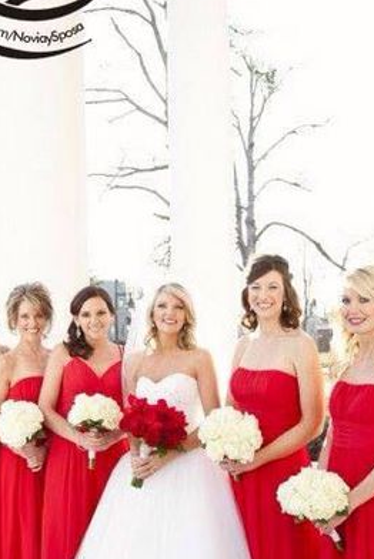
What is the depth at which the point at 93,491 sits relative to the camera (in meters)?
4.41

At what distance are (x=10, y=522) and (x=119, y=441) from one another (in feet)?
2.66

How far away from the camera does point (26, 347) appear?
4.76 m

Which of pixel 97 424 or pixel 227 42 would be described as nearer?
pixel 97 424

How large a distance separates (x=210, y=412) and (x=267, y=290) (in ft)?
2.35

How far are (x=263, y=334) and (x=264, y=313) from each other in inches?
5.1

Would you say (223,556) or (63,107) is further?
(63,107)

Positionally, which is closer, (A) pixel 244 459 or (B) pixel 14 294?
(A) pixel 244 459

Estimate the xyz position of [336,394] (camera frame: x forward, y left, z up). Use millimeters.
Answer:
(3565, -676, -522)

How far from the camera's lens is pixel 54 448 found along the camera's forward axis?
4511 millimetres

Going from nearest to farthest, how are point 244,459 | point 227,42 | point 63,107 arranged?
1. point 244,459
2. point 63,107
3. point 227,42

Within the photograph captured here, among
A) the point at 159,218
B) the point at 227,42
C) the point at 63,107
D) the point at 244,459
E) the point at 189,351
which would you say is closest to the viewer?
the point at 244,459

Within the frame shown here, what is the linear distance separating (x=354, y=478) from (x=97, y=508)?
1.47 metres

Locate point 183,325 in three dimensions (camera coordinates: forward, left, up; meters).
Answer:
(4.32, 0.02, -0.26)

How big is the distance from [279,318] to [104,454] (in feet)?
4.24

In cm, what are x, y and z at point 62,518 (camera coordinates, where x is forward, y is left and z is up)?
(437, 71, -136)

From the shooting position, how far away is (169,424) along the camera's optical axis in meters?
3.79

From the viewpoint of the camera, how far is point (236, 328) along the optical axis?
7449mm

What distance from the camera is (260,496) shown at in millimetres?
3881

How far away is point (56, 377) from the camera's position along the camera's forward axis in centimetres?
453

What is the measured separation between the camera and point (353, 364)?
3.58m

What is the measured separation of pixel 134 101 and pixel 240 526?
1402 cm

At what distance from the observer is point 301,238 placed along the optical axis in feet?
63.7
